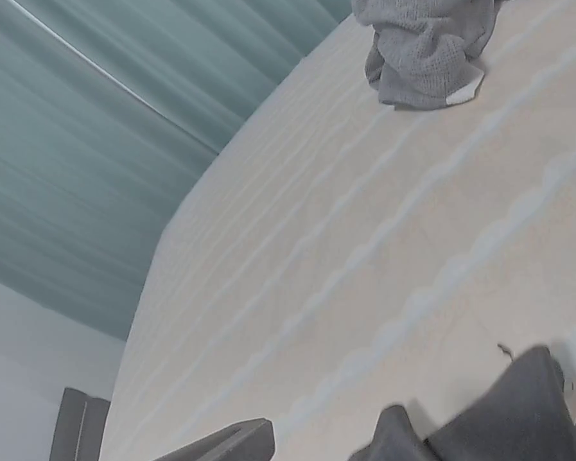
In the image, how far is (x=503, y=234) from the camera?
15.1 cm

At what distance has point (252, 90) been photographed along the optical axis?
1.43 meters

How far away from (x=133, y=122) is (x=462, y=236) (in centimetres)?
166.2

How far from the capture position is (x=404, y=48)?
0.25 meters

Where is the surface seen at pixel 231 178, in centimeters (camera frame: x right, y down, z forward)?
(-13.2, -11.7, 80.0)

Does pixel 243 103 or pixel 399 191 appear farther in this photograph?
pixel 243 103

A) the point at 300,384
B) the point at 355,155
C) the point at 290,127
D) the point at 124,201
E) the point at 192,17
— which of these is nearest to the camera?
the point at 300,384

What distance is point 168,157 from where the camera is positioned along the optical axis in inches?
64.50

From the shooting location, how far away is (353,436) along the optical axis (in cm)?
16.8

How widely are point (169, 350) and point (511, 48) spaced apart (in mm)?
620

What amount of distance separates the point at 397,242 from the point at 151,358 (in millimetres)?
592

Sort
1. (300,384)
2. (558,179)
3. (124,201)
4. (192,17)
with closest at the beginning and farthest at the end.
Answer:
(558,179) → (300,384) → (192,17) → (124,201)

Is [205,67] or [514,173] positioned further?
[205,67]

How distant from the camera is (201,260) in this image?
24.89 inches

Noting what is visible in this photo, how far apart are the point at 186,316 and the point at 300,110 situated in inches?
16.61

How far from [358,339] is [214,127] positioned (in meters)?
1.48

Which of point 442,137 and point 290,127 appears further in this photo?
point 290,127

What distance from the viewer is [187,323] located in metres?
0.53

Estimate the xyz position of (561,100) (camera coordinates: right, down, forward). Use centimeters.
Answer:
(16.6, -9.1, 15.7)

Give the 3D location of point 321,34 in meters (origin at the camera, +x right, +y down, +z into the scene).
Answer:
(0.089, -0.804, 1.292)

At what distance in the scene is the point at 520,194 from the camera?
15.3 cm

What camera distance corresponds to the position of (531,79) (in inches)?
7.46

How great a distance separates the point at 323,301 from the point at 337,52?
26.10 inches
